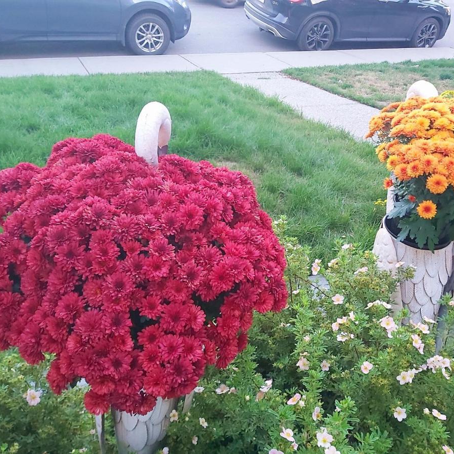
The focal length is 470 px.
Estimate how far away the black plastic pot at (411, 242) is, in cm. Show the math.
Opposite edges: (383, 219), (449, 244)
Actual span ≈ 32.5 cm
Apparent span = sqrt((449 - 383)^2 + (244 - 219)^2) = 71 px
Distance = focal length * actual span / apparent span = 470 * 32.5 / 71 = 215.1 cm
